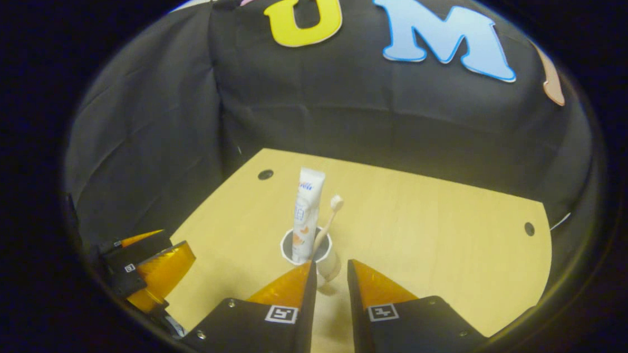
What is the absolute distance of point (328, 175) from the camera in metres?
0.534

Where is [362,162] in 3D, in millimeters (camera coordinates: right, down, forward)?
(148, -51, 548)

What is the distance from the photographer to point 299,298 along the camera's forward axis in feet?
0.260

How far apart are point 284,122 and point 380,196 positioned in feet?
1.421

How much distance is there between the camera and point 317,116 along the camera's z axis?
0.539m

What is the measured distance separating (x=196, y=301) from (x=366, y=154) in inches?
24.55

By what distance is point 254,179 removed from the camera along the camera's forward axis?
1.917 ft

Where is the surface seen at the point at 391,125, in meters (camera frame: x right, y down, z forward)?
(0.197, -0.154, 0.430)

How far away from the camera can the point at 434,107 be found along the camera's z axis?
1.106ft

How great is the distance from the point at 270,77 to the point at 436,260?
73.1 cm

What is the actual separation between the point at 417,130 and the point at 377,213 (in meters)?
0.255

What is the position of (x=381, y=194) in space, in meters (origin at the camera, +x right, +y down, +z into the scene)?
(0.166, 0.046, 0.427)

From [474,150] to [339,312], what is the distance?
1.652 feet

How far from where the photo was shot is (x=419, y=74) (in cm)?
30.8

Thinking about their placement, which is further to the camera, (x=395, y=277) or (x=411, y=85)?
(x=411, y=85)

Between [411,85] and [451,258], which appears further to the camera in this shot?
[411,85]

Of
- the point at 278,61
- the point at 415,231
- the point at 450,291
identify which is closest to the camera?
the point at 450,291

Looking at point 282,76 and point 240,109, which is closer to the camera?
point 282,76

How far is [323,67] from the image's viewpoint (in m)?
0.429

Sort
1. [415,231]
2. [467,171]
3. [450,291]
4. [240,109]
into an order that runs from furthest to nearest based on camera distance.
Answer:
[240,109] → [467,171] → [415,231] → [450,291]

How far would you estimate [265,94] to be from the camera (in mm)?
594

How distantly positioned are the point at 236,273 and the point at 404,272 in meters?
0.323

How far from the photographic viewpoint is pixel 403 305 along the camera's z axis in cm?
5.9
